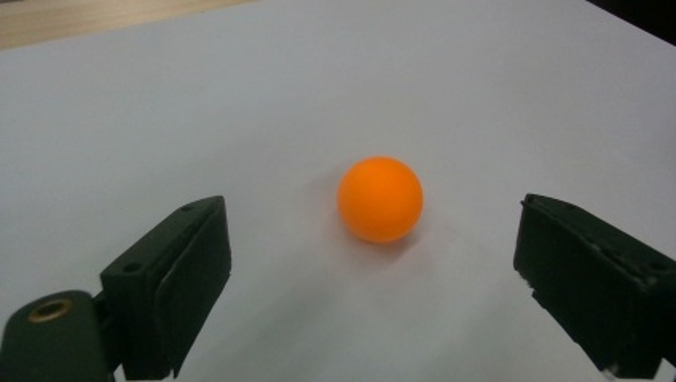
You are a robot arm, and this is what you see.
<question>6.9 cm wide hole, the orange ball pass or not
Answer yes or no.</question>
<answer>Yes.</answer>
<question>i need the depth for the orange ball
Round it.</question>
<answer>It's roughly 15 cm from the lens.</answer>
